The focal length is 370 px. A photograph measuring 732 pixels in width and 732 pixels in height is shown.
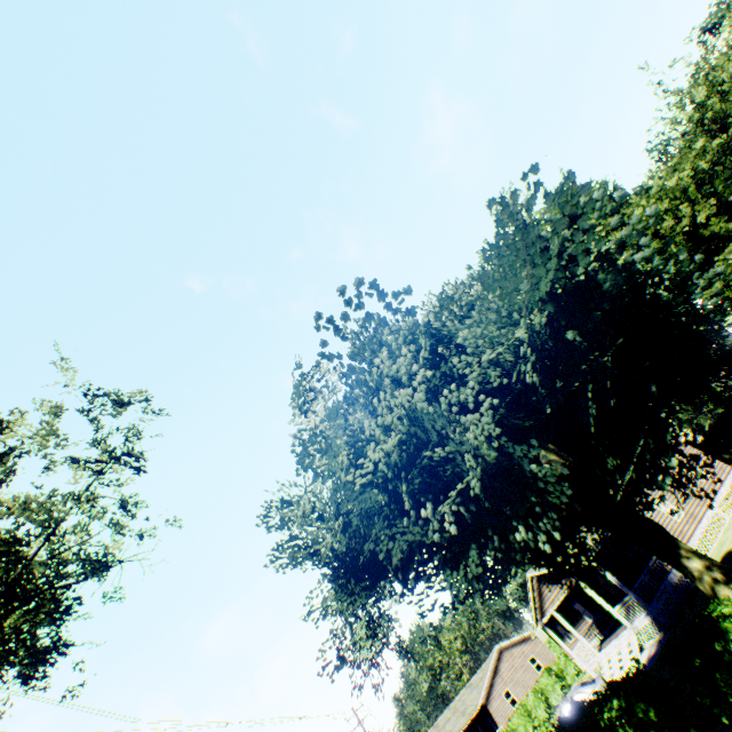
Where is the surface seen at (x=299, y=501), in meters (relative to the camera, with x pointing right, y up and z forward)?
(-2.31, -4.68, 12.64)

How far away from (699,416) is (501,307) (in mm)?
93492

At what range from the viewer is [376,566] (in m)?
10.6

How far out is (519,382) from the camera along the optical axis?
29.8ft

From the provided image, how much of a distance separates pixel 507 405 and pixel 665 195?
3462 cm

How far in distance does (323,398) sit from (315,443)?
4.43 feet

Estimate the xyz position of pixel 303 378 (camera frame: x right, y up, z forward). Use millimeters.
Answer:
(-1900, -366, 11156)

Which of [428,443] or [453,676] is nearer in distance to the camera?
[428,443]

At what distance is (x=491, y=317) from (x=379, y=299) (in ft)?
11.3

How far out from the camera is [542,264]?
6.07 metres

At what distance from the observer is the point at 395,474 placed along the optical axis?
7.94m

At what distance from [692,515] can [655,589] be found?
226 inches

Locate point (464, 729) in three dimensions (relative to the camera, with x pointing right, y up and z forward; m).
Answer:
(13.13, -48.18, 48.56)

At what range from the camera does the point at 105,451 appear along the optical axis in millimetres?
14344

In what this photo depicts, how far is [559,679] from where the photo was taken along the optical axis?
34.5 metres

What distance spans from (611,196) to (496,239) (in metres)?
37.3

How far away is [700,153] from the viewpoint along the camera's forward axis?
94.2 feet

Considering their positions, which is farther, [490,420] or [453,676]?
[453,676]

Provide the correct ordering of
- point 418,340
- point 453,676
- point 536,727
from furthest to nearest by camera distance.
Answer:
1. point 453,676
2. point 536,727
3. point 418,340

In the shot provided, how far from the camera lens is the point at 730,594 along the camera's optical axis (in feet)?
27.0

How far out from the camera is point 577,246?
566cm

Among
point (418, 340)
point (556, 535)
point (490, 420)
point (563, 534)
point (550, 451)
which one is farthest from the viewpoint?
point (563, 534)

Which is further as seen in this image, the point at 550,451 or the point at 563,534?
the point at 563,534
